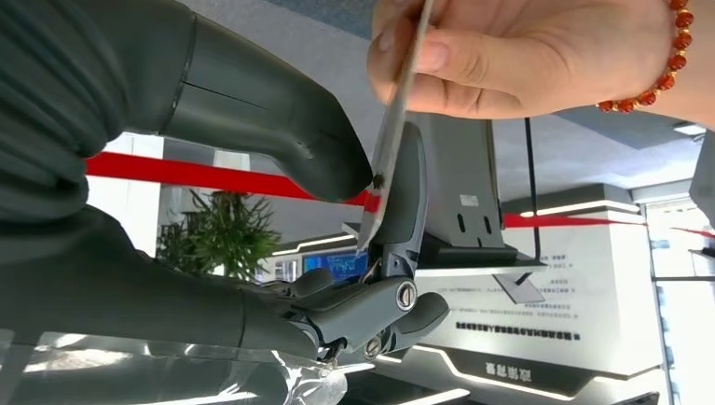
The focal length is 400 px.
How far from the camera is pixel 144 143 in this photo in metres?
2.56

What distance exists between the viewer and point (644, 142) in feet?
11.24

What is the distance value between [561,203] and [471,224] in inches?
193.48

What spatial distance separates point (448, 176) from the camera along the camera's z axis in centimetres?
103.4

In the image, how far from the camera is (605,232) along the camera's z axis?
189.43 inches

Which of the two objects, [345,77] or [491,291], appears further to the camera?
[491,291]

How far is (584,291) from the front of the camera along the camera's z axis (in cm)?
485.4

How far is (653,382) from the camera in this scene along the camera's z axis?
4.72 metres

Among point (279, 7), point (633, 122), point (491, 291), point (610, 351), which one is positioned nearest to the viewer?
point (279, 7)

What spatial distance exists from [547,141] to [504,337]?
3314 millimetres

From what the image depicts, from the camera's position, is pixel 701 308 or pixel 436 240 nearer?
pixel 436 240

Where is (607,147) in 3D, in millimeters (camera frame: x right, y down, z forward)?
(2262, -493, 3584)

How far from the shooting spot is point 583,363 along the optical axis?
4.73m

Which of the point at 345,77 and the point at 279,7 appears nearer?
the point at 279,7

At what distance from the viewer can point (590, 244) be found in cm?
491.5

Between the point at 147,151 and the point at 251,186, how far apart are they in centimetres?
199.8

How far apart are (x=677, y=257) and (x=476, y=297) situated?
2641 mm

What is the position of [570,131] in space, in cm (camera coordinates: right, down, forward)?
(166.5, -55.8, 311.4)

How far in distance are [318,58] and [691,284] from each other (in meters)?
5.65

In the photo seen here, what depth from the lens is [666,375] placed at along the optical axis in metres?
4.94

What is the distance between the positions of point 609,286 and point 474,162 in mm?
4573

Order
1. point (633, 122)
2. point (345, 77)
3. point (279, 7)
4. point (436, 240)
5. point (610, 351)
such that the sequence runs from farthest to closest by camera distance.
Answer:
point (610, 351), point (633, 122), point (345, 77), point (279, 7), point (436, 240)

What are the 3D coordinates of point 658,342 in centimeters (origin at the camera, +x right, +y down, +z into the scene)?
(381.5, 178.0, 494.9)
